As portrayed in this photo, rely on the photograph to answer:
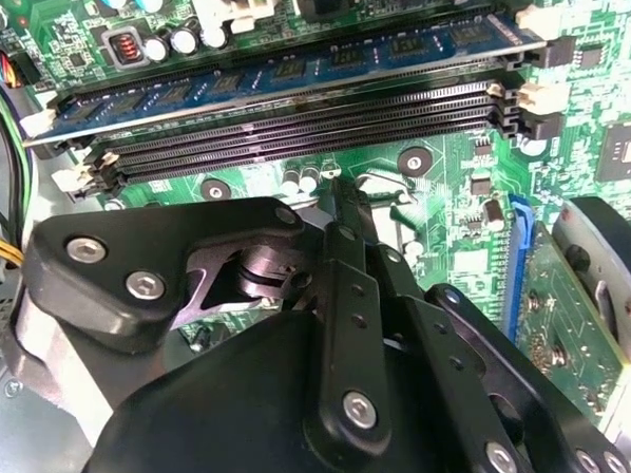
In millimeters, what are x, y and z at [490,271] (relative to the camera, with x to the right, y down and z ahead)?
(76, 15, 181)

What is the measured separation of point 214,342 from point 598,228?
16.9 centimetres

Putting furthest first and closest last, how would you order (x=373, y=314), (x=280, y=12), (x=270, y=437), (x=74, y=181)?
(x=74, y=181) → (x=280, y=12) → (x=373, y=314) → (x=270, y=437)

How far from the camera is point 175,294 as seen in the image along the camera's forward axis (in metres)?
0.075

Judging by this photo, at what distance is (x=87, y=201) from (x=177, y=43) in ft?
0.322

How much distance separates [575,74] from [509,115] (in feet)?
0.089

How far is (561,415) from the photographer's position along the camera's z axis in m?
0.089

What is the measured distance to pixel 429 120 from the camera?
13.2 centimetres

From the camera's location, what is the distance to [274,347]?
79mm

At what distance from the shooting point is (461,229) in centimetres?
16.7

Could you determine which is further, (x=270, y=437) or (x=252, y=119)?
(x=252, y=119)

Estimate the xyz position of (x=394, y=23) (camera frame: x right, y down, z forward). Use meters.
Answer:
(0.022, -0.061, 0.117)

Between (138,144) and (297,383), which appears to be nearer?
(297,383)

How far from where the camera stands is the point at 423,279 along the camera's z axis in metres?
0.187

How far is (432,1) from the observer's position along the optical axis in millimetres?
112

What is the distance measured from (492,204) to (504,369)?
0.239 ft

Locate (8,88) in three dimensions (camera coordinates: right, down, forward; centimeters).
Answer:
(-9.6, -4.6, 12.7)

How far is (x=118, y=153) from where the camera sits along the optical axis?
14.7 cm

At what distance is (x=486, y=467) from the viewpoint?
6.3 centimetres

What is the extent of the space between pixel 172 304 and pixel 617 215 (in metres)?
0.121

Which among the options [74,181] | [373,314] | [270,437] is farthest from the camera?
[74,181]

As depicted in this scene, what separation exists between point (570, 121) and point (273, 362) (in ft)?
0.407

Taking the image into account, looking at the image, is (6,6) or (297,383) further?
(6,6)
